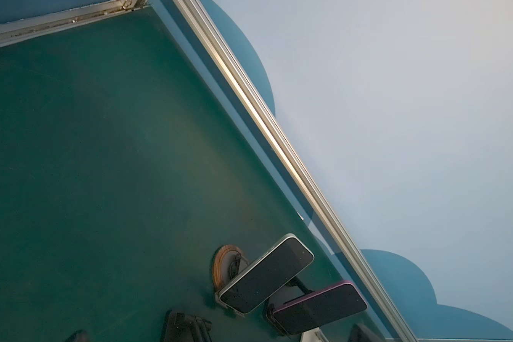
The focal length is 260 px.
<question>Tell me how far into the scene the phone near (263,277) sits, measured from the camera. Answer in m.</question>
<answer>around 0.372 meters</answer>
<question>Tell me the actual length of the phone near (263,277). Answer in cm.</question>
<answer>around 14.5 centimeters</answer>
